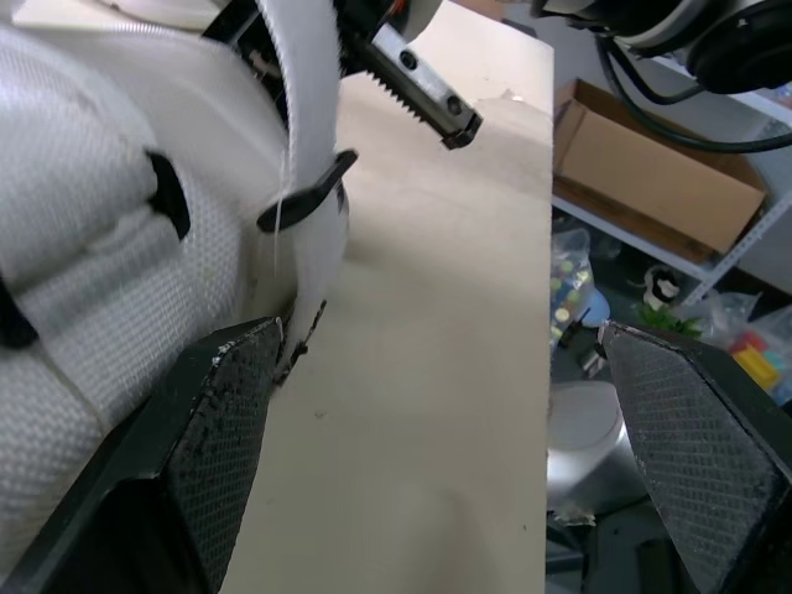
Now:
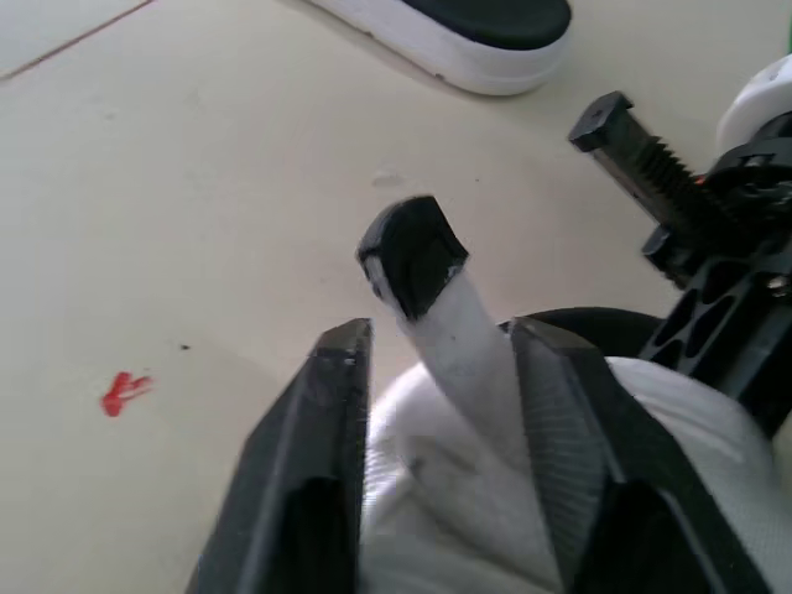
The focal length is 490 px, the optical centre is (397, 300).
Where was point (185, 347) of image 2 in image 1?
out of view
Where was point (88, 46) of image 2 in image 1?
out of view
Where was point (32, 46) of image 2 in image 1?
out of view
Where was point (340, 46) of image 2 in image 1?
out of view
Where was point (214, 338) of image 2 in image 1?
out of view
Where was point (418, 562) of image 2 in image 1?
out of view
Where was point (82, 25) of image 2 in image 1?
out of view
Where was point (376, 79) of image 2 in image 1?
out of view
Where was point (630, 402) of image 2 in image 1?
on the gripper
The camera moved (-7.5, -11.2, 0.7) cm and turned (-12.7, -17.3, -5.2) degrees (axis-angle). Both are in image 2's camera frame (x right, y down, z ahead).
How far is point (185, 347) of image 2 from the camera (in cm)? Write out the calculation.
Same point in image 1: out of view, so can't triangulate
Depth ≈ 14.8 cm
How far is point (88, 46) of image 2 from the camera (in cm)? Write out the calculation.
Same point in image 1: out of view, so can't triangulate
Depth ≈ 20.6 cm
